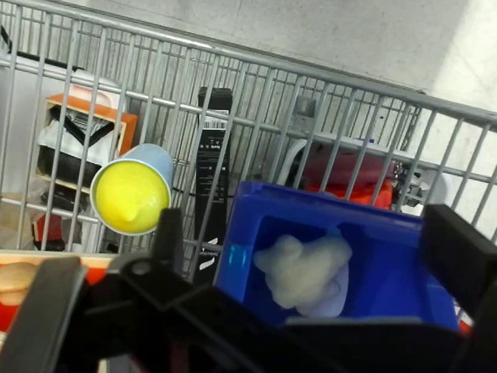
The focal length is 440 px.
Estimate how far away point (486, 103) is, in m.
1.038
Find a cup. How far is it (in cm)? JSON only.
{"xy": [130, 192], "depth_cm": 25.2}
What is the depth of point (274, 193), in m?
0.270
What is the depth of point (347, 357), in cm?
8.5
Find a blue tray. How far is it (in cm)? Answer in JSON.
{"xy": [394, 289], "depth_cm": 29.9}
